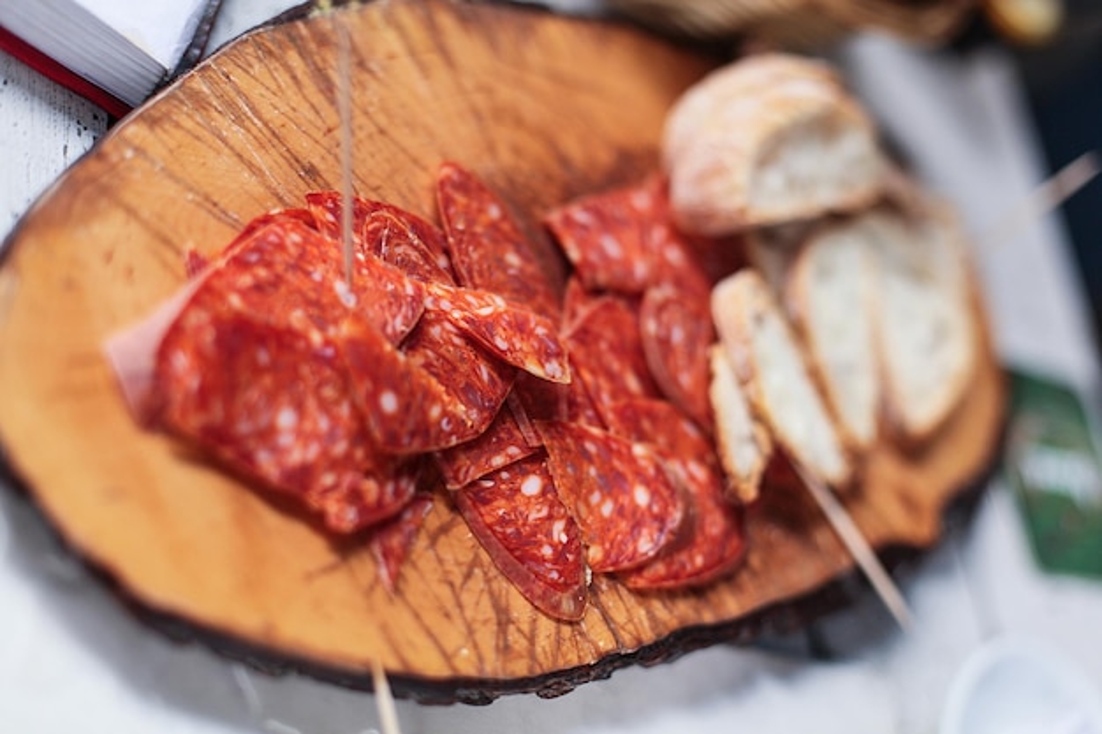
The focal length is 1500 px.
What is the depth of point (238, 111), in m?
0.45
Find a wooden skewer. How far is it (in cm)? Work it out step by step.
Position in the image: (344, 138)
Opposite edges: (337, 18), (351, 289)
Apparent span = √((351 - 337)² + (289 - 18)²) = 271 px
Real span ≈ 7.8 cm
Depth = focal length · real span / apparent span = 1500 · 7.8 / 271 = 43.2 cm
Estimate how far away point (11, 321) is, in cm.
39.2
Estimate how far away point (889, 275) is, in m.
0.62
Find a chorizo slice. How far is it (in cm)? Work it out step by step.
Position in the image: (528, 535)
Opposite edges: (493, 472), (580, 618)
Apparent span = √((580 - 493)² + (618 - 472)²) = 170 px
Real span ≈ 5.2 cm
Depth = focal length · real span / apparent span = 1500 · 5.2 / 170 = 45.9 cm
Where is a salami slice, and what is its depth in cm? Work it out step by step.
Position in the image: (275, 414)
Opposite edges: (168, 330), (396, 511)
Apparent span = √((396 - 168)² + (511 - 330)²) = 291 px
Real span ≈ 8.0 cm
Depth = focal length · real span / apparent span = 1500 · 8.0 / 291 = 41.2 cm
